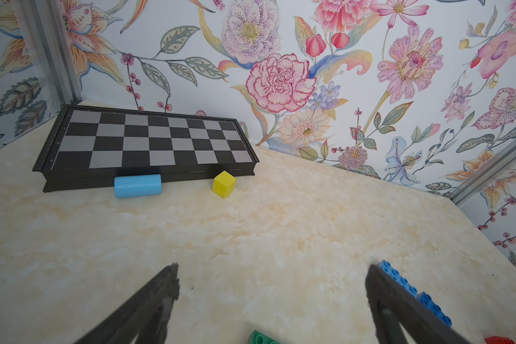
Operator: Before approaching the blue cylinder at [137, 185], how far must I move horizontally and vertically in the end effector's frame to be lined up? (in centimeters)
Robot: left: 19.6 cm, down: 6.0 cm
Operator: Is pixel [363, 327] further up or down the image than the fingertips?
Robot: down
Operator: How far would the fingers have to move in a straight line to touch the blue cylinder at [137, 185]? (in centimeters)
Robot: 27.1 cm
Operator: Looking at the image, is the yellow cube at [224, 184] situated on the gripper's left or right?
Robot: left
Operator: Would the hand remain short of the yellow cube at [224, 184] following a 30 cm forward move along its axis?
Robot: no
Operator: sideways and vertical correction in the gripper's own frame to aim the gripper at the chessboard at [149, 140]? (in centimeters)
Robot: left: 21.5 cm, down: 2.3 cm
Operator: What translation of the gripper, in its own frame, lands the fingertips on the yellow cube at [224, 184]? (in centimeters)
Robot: left: 8.3 cm, down: 8.6 cm, forward: 22.4 cm
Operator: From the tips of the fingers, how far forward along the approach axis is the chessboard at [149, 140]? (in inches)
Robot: 10.2 in
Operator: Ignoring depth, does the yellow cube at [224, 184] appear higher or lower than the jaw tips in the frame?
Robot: higher
